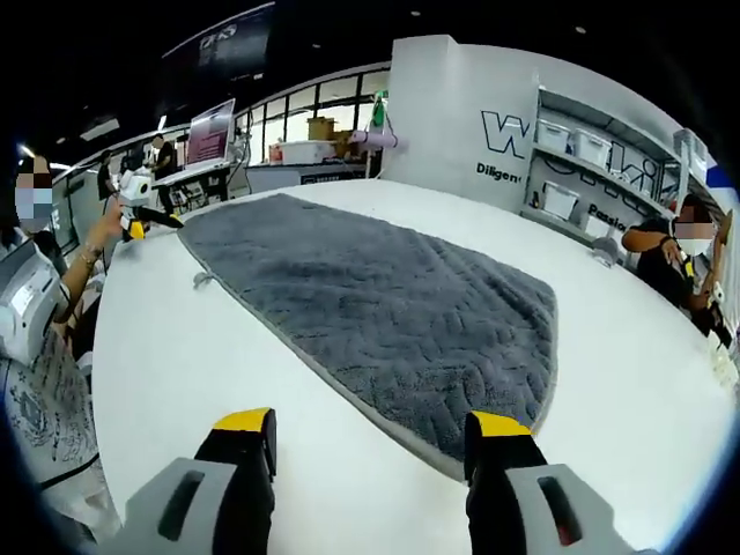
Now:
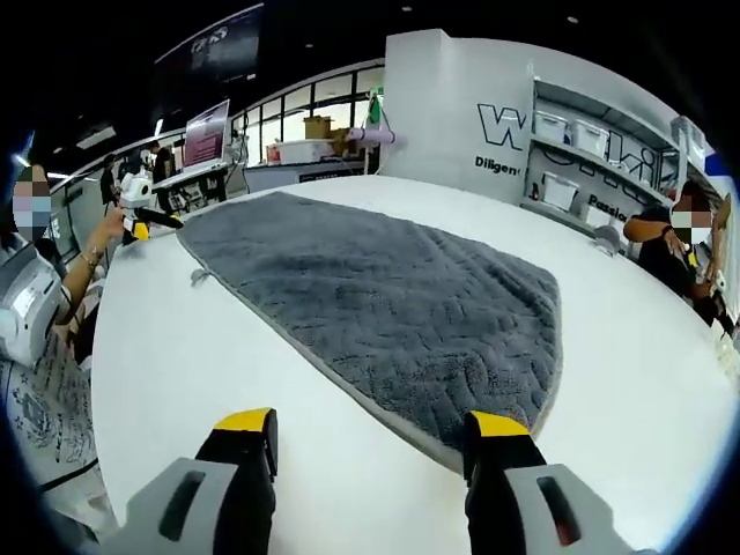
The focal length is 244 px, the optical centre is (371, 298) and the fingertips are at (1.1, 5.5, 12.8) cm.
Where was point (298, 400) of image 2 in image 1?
[299, 404]
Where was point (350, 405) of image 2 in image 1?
[352, 412]
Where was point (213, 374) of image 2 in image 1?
[215, 377]
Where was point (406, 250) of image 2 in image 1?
[407, 259]
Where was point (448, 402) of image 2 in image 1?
[446, 412]
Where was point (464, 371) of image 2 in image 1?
[462, 383]
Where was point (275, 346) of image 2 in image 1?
[276, 350]
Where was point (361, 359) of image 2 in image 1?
[364, 369]
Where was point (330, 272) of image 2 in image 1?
[333, 280]
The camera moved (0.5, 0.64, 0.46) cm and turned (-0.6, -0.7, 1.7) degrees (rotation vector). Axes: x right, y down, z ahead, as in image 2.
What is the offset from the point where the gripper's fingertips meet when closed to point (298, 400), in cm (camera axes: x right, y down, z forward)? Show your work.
Same point in image 1: (299, 404)
Lens distortion: small
Corrected for the turn = (299, 404) rotated by (0.6, 0.7, -1.7) degrees = (306, 403)
Disparity in x = 306 - 298 = 8 px, too small to triangulate
Depth ≈ 13.7 cm
Right of the camera ≈ -4.5 cm
Down from the camera ≈ 6.3 cm
From the fingertips = (right, down, depth) - fingertips = (-4.5, 6.3, 13.7) - (1.1, 5.5, 12.8) = (-5.6, 0.8, 0.9) cm
Between the fingers? no
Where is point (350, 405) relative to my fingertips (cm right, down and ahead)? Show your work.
Same point in image 1: (352, 412)
Lens distortion: small
Corrected for the turn = (352, 412) rotated by (0.6, 0.7, -1.7) degrees = (358, 409)
Disparity in x = 358 - 350 = 8 px, too small to triangulate
Depth ≈ 13.7 cm
Right of the camera ≈ -1.2 cm
Down from the camera ≈ 6.5 cm
From the fingertips = (right, down, depth) - fingertips = (-1.2, 6.5, 13.7) - (1.1, 5.5, 12.8) = (-2.3, 1.0, 0.9) cm
Between the fingers? maybe
